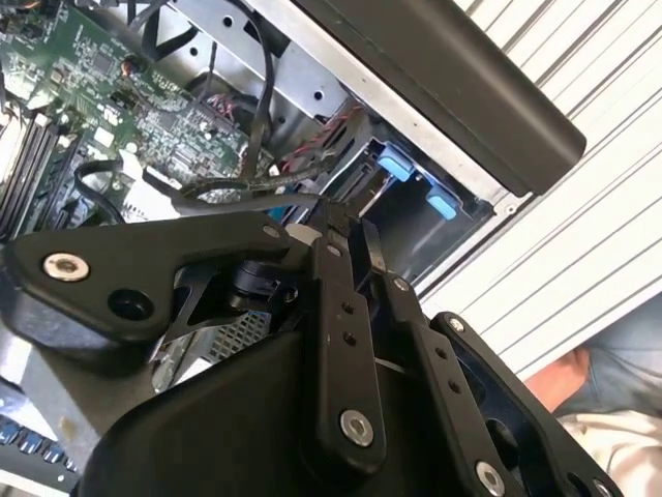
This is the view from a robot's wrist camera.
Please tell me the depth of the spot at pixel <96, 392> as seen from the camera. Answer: Roughly 6.3cm
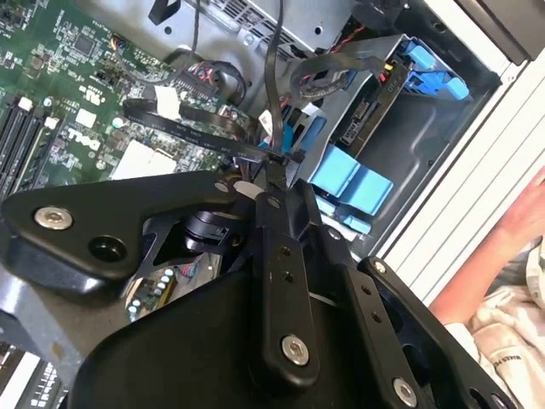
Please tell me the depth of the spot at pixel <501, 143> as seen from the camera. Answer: Roughly 42.8cm
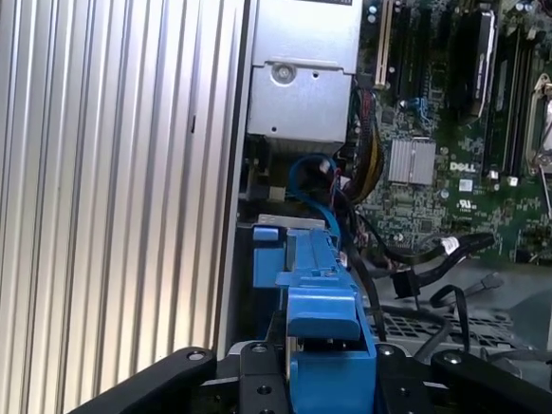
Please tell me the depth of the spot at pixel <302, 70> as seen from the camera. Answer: Roughly 23.5cm
